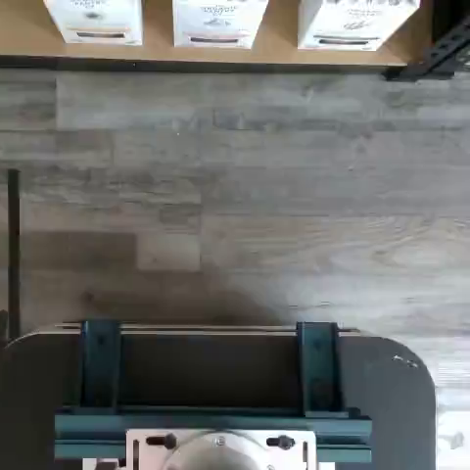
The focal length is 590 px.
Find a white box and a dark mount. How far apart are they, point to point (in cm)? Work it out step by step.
White box: pixel (356, 21), depth ≈ 79.5 cm
Dark mount: pixel (211, 391), depth ≈ 65.2 cm
Offset across the image ≈ 50.4 cm
Depth offset = 79.5 − 65.2 = 14.3 cm
Total distance = √(offset across the image² + depth offset²) = √(50.4² + 14.3²) = 52.4 cm
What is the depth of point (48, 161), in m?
1.01
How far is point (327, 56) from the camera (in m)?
0.93
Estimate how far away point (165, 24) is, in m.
0.93
